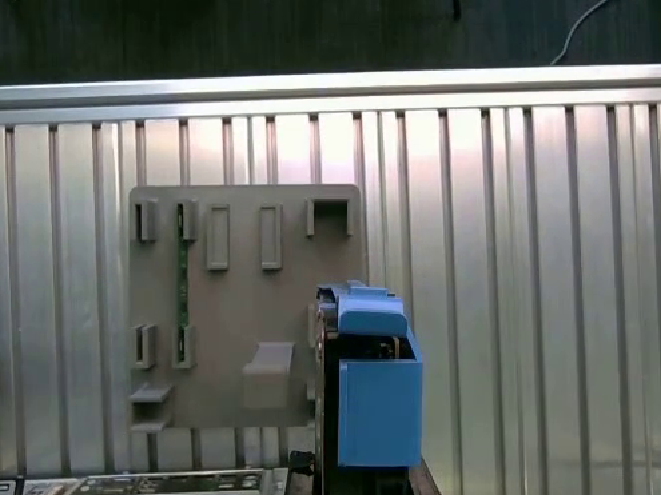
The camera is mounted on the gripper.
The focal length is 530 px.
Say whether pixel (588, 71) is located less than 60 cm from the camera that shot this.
Yes

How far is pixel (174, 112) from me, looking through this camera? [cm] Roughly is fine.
48 cm

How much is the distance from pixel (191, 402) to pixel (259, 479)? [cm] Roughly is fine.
9 cm

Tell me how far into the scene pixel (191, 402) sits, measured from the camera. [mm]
467 mm

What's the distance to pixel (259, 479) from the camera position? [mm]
444 mm

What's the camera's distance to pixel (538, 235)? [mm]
487 mm

